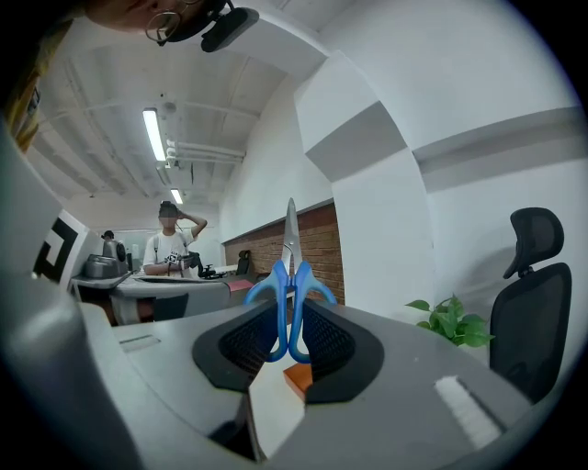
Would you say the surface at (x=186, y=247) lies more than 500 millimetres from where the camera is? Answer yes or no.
yes

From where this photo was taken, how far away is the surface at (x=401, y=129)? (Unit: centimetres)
~37.5 centimetres

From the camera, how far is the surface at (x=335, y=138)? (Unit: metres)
~0.505 metres

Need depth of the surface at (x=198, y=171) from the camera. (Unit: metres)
~2.877 metres

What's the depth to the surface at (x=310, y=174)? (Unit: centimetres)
~91.3 centimetres

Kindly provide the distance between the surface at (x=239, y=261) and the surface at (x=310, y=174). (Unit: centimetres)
~229.1 centimetres

